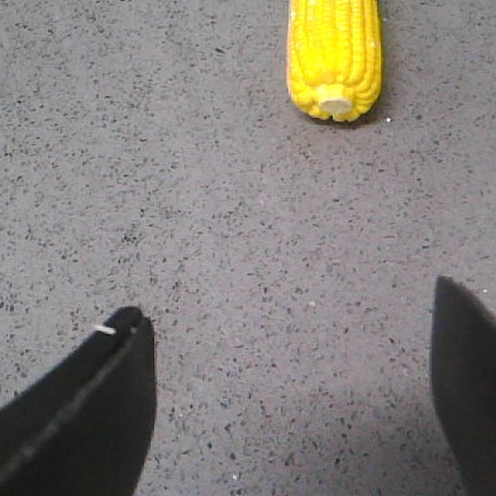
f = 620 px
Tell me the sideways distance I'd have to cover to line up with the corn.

2.1 cm right

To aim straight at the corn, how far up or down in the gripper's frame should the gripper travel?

3.0 cm up

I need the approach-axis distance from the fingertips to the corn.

23.4 cm

